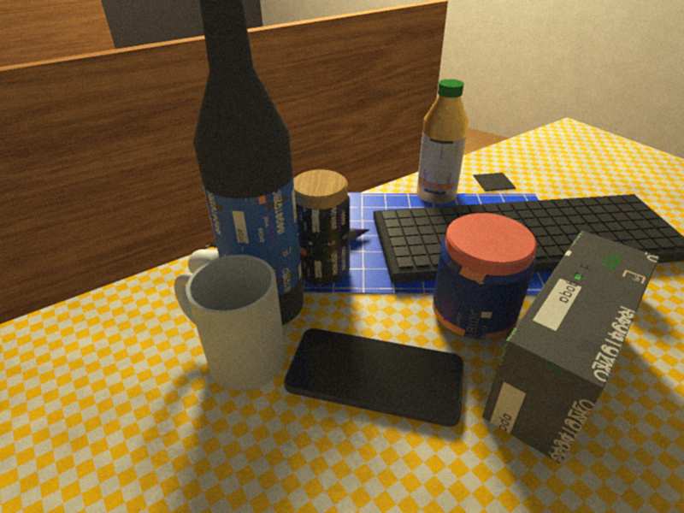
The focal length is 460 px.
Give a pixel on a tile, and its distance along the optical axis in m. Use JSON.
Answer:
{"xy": [494, 181], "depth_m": 0.677}

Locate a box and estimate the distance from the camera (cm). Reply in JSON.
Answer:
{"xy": [568, 344], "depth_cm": 31.5}

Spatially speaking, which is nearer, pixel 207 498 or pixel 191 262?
pixel 207 498

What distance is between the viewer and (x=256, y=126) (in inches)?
13.27

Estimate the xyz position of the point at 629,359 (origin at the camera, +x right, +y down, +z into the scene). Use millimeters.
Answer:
(265, 95, 422)

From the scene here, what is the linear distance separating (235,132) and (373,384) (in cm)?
23.4

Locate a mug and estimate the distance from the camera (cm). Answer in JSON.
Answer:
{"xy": [238, 333], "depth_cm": 35.5}

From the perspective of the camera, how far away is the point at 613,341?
0.316m

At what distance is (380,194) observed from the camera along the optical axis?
65.3 centimetres

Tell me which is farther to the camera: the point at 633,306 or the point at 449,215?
the point at 449,215

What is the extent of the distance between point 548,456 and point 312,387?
192 millimetres

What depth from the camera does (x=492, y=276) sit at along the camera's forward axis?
39.0 centimetres

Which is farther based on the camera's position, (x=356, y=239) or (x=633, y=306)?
(x=356, y=239)

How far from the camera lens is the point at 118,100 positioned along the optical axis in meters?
0.746

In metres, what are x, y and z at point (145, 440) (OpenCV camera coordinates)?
(-0.156, 0.146, 0.364)

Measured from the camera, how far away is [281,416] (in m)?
0.380

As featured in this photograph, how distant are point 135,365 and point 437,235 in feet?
1.152

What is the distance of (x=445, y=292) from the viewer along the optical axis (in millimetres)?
428

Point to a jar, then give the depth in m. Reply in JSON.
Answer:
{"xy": [483, 275], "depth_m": 0.392}

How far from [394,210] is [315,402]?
0.288 m

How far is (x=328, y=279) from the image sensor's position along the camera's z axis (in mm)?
491
